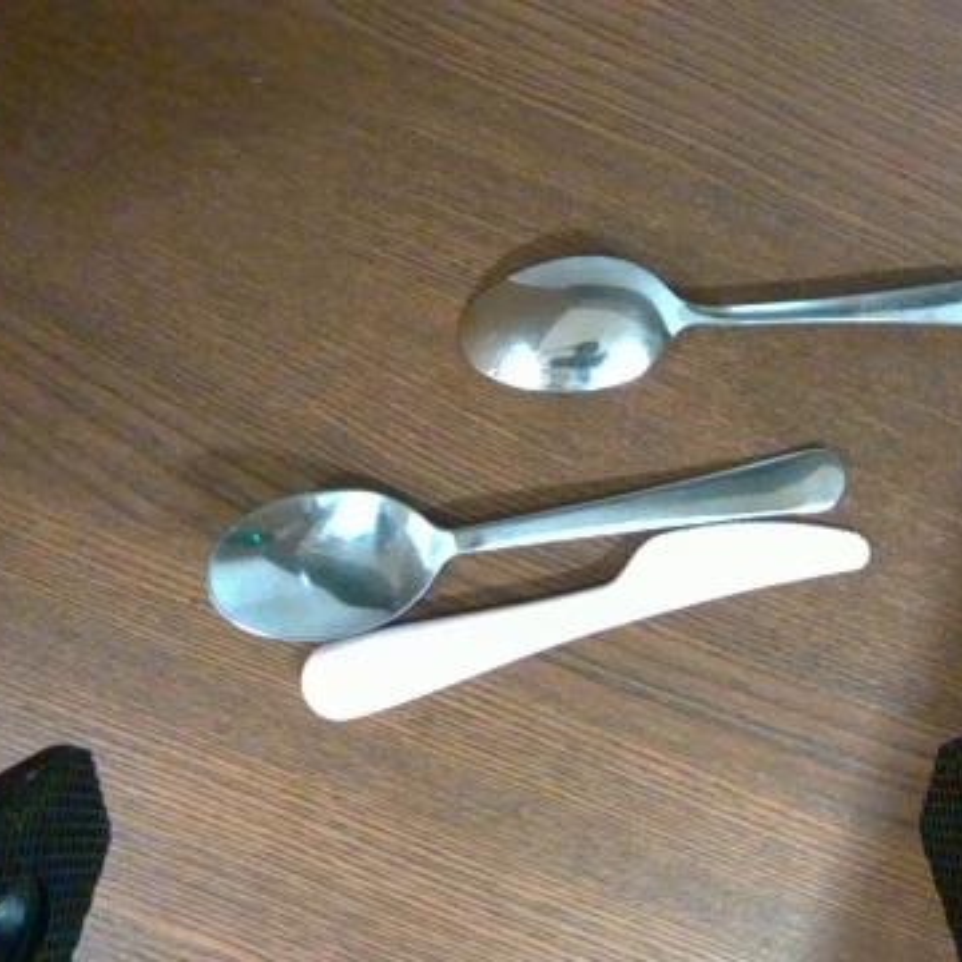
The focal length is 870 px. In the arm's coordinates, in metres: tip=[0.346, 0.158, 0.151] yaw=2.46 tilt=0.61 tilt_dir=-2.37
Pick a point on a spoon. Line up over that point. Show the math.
Spoon: at (567, 330)
Going straight down, the gripper lands at: (473, 681)
Error right in the picture ~ 0.027 m
Error up in the picture ~ 0.105 m
Picture right, in the arm's axes = (cos(yaw), sin(yaw)) = (cos(2.46), sin(2.46)) = (-0.777, 0.630)
Picture up, in the arm's axes = (-sin(yaw), cos(yaw)) = (-0.630, -0.777)
Move = error right * picture right + error up * picture up = 0.027 * (-0.777, 0.630) + 0.105 * (-0.630, -0.777) = (-0.087, -0.065) m
Target = tip + move = (0.346, 0.158) + (-0.087, -0.065) = (0.259, 0.093) m
Distance to move = sqrt((-0.087)**2 + (-0.065)**2) = 0.109 m
Lined up before the move (within 0.02 m)? 0.109 >= 0.02, so no
